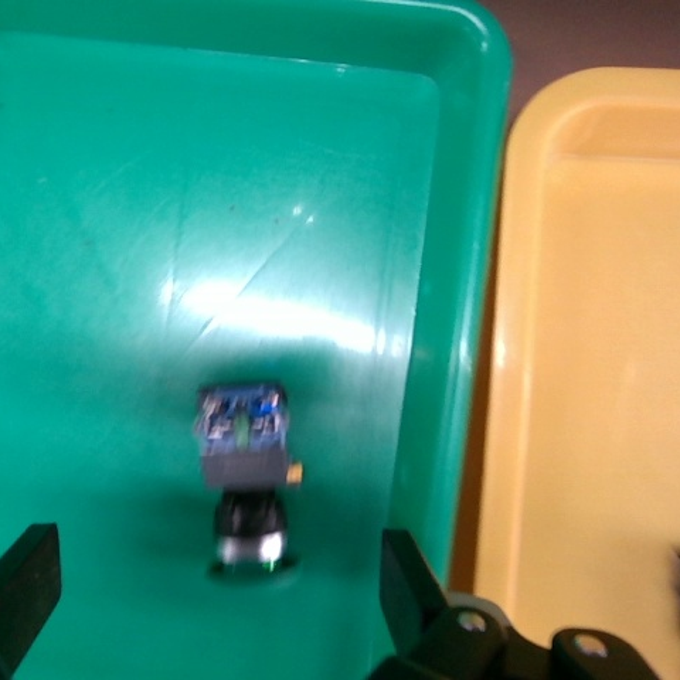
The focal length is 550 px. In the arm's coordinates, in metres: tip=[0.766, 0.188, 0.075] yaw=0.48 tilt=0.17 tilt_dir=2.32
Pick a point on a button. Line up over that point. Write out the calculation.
Button: at (247, 475)
Spot straight below the gripper: (238, 502)
Error right in the picture ≈ 0.003 m
Error up in the picture ≈ 0.011 m
Picture right, in the arm's axes = (cos(yaw), sin(yaw)) = (cos(0.48), sin(0.48)) = (0.887, 0.462)
Picture up, in the arm's axes = (-sin(yaw), cos(yaw)) = (-0.462, 0.887)
Move = error right · picture right + error up · picture up = 0.003 · (0.887, 0.462) + 0.011 · (-0.462, 0.887) = (-0.002, 0.011) m
Target = tip + move = (0.766, 0.188) + (-0.002, 0.011) = (0.764, 0.199) m
Distance to move = √((-0.002)² + 0.011²) = 0.011 m
Lined up to begin with (within 0.02 m)? 0.011 < 0.02, so yes
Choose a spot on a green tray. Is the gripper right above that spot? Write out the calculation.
Green tray: at (87, 213)
Spot straight below the gripper: (238, 502)
Error right in the picture ≈ -0.068 m
Error up in the picture ≈ 0.121 m
Picture right, in the arm's axes = (cos(yaw), sin(yaw)) = (cos(0.48), sin(0.48)) = (0.887, 0.462)
Picture up, in the arm's axes = (-sin(yaw), cos(yaw)) = (-0.462, 0.887)
Move = error right · picture right + error up · picture up = -0.068 · (0.887, 0.462) + 0.121 · (-0.462, 0.887) = (-0.116, 0.076) m
Target = tip + move = (0.766, 0.188) + (-0.116, 0.076) = (0.650, 0.264) m
Distance to move = √((-0.116)² + 0.076²) = 0.139 m
Lined up (within 0.02 m)? 0.139 ≥ 0.02, so no
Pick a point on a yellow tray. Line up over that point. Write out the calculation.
Yellow tray: at (598, 354)
Spot straight below the gripper: (238, 502)
Error right in the picture ≈ 0.153 m
Error up in the picture ≈ 0.055 m
Picture right, in the arm's axes = (cos(yaw), sin(yaw)) = (cos(0.48), sin(0.48)) = (0.887, 0.462)
Picture up, in the arm's axes = (-sin(yaw), cos(yaw)) = (-0.462, 0.887)
Move = error right · picture right + error up · picture up = 0.153 · (0.887, 0.462) + 0.055 · (-0.462, 0.887) = (0.110, 0.119) m
Target = tip + move = (0.766, 0.188) + (0.110, 0.119) = (0.876, 0.307) m
Distance to move = √(0.110² + 0.119²) = 0.162 m
Lined up to begin with (within 0.02 m)? 0.162 ≥ 0.02, so no
